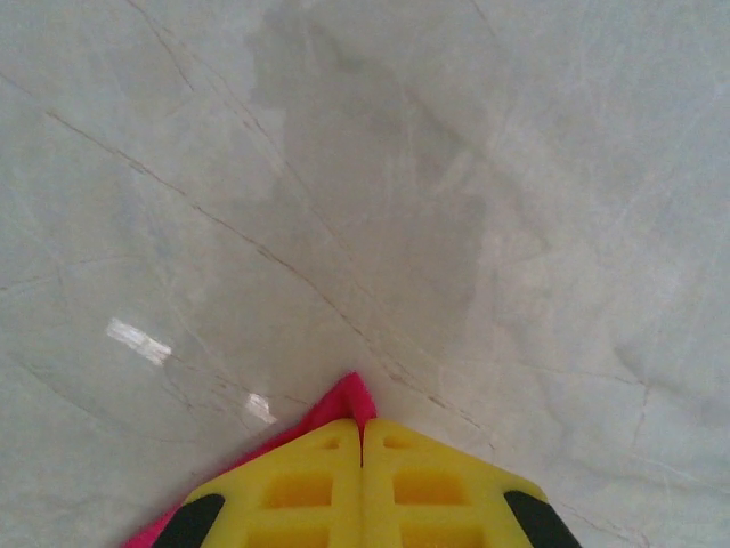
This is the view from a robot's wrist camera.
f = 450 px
1. Give the depth of the t-shirt at [355, 397] relative to the camera. [metres] Roughly is fine.
Looks like 0.09 meters.
2. Depth-wise, the spot at [473, 440] or the veined table at [365, 172]: which comes first?
The veined table at [365, 172] is in front.
3. Compute the depth of the spot at [494, 434] in camera coordinates. [metres] Roughly is fine.
Estimated at 0.10 meters.
4. Tell me: the spot at [621, 498] or the spot at [665, 295], which is nearer the camera?
Going with the spot at [665, 295].
5. Roughly how far is the t-shirt at [355, 397] from the veined table at [365, 172] in the actual scene? [metres] Roughly is fine.
My estimate is 0.04 meters.
6. Give me the direct distance from the spot at [665, 295] to the spot at [473, 440]. [metres] Roughly is fine.
That's roughly 0.05 meters.
